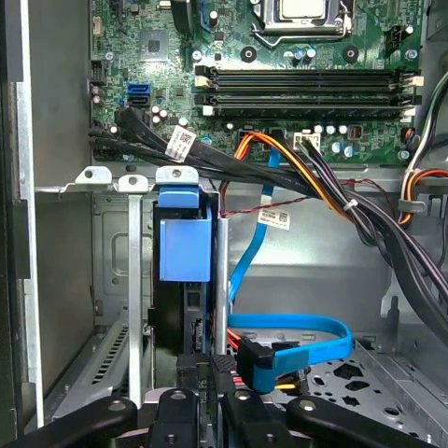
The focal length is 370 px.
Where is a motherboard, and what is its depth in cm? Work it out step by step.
Location: (324, 72)
Endpoints: (90, 82), (421, 82)
Size in the image = 421 - 90 = 331 px
True size ~ 23.9 cm
Distance from the camera = focal length * true size / size in the image = 370 * 23.9 / 331 = 26.7 cm
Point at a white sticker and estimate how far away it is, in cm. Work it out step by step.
Location: (183, 139)
Endpoints: (172, 158), (186, 130)
Size in the image = sqrt((186 - 172)**2 + (158 - 130)**2) = 31 px
True size ~ 1.9 cm
Distance from the camera = focal length * true size / size in the image = 370 * 1.9 / 31 = 22.7 cm
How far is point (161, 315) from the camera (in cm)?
16.3
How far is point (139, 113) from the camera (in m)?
0.272
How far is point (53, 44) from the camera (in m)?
0.214
